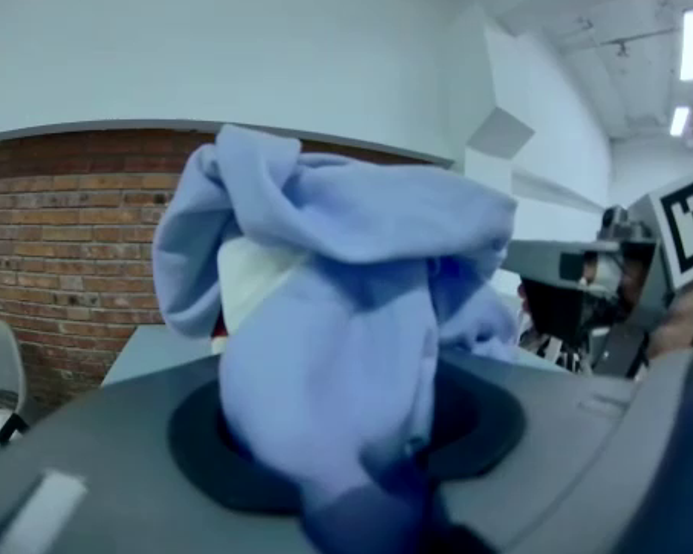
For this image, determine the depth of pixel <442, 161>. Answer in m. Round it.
~0.91 m
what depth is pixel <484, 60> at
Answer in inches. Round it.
~23 in
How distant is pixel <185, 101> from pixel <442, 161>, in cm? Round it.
~101 cm
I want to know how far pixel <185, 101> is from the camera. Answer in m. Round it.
~0.43 m
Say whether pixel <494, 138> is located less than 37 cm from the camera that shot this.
no
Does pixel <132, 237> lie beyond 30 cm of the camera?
yes
